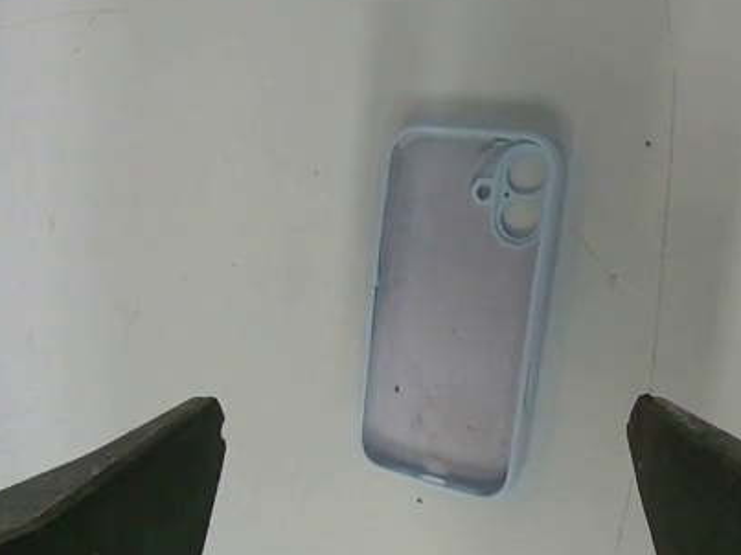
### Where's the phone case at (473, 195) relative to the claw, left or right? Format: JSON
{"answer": "right"}

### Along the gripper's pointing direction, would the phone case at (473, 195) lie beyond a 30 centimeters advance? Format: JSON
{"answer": false}

